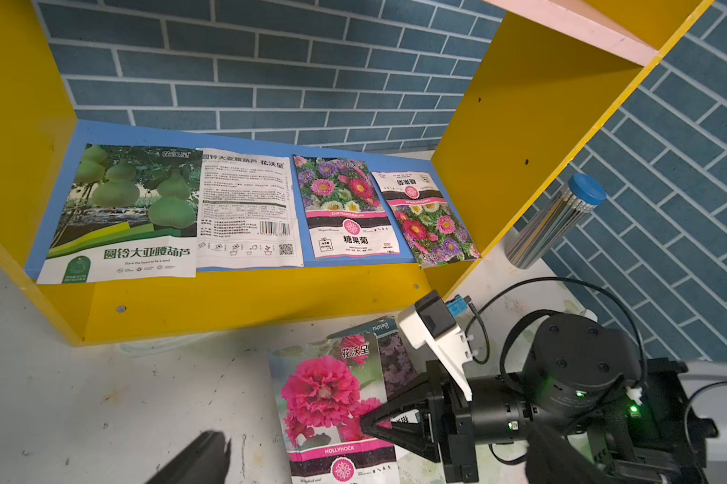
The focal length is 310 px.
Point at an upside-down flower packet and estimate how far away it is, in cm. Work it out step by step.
Position in the image: (426, 219)
Edges: (400, 172), (452, 264)
Apparent size = √((452 - 400)² + (264 - 172)²) = 106 px
Real size ≈ 16.7 cm
Depth = focal length · real size / apparent size = 310 · 16.7 / 106 = 48.8 cm
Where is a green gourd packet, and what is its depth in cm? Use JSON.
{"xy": [126, 207], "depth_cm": 31.0}
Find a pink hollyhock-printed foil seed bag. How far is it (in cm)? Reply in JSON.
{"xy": [331, 410], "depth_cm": 32.1}
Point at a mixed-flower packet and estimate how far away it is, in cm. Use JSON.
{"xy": [346, 207], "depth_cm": 42.0}
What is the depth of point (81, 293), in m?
0.35
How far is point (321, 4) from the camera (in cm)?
50.4
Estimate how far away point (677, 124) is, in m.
0.56
